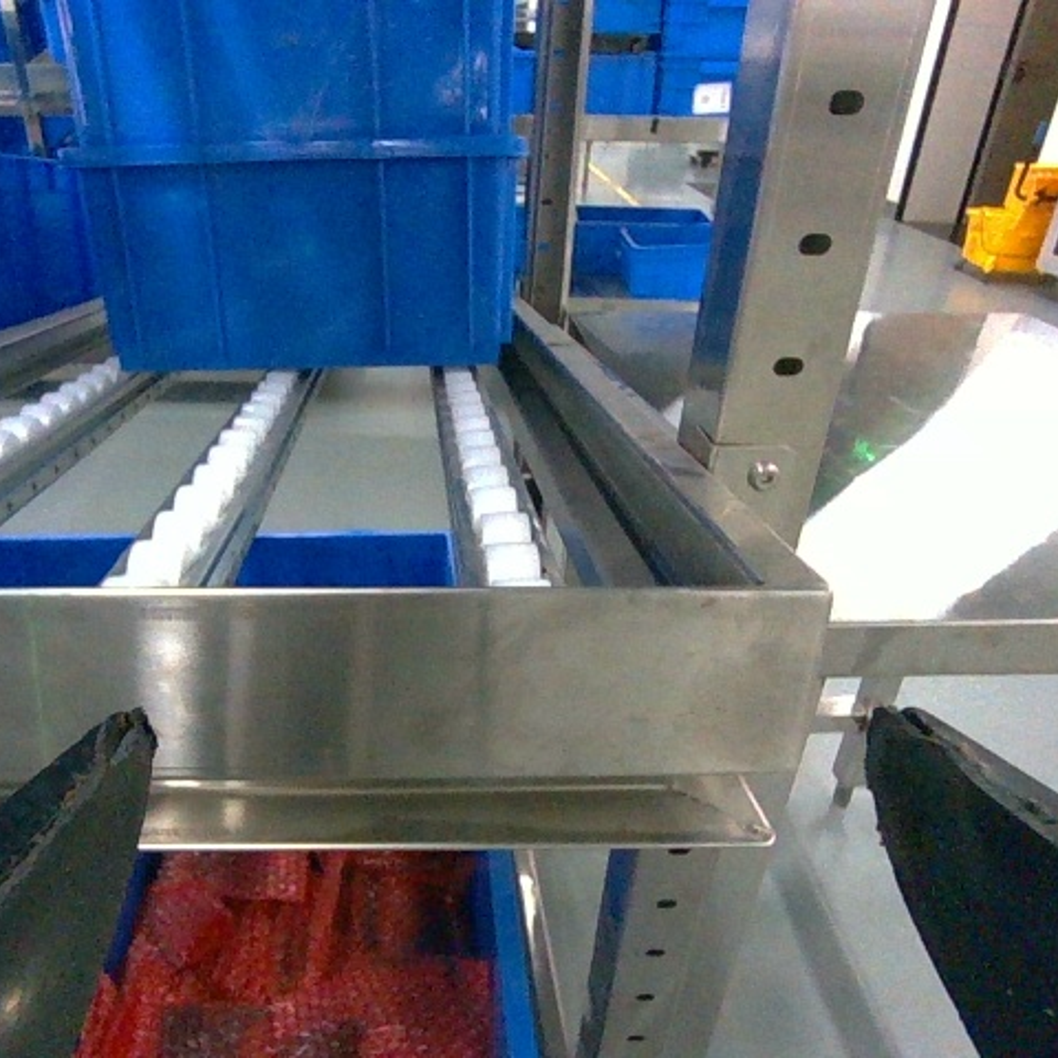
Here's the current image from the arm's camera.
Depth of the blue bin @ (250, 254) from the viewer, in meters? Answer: About 0.679 meters.
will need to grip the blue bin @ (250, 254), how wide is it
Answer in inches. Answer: About 6.4 inches.
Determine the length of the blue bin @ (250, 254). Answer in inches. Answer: About 12.5 inches.
